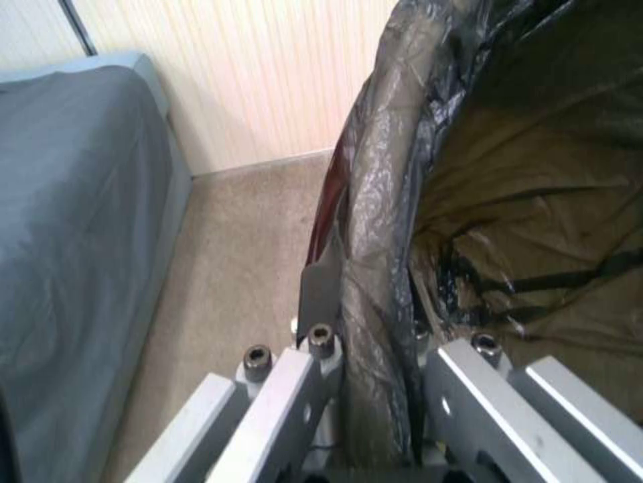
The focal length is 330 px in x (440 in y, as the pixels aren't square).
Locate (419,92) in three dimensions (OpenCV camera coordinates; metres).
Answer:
(0.034, -0.038, 0.110)

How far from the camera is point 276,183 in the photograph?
86.5 cm

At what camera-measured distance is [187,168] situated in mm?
888

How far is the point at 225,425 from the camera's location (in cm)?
8.3

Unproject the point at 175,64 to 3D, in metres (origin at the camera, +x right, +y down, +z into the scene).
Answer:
(-0.324, -0.306, 0.737)

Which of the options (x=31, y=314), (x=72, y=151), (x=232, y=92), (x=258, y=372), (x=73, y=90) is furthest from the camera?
(x=232, y=92)

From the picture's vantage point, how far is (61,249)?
1.446 feet

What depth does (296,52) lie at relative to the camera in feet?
2.385

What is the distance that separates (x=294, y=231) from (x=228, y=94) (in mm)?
294

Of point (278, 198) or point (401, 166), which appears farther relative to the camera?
point (278, 198)

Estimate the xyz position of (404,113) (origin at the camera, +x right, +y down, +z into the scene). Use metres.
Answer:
(0.029, -0.033, 0.110)

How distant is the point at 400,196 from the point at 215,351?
0.592m

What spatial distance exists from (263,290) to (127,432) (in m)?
0.304

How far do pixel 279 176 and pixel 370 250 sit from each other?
79.8 cm

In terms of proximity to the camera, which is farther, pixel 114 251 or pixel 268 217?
pixel 268 217

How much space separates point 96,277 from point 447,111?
0.536 m

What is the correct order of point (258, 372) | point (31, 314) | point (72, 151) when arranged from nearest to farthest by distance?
point (258, 372), point (31, 314), point (72, 151)

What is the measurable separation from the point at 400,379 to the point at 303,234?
665mm

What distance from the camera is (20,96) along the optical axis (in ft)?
2.043

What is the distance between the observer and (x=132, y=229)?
0.576 m

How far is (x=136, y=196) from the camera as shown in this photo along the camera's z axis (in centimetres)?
59.9

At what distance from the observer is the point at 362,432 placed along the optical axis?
9.5cm

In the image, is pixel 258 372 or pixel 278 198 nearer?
pixel 258 372
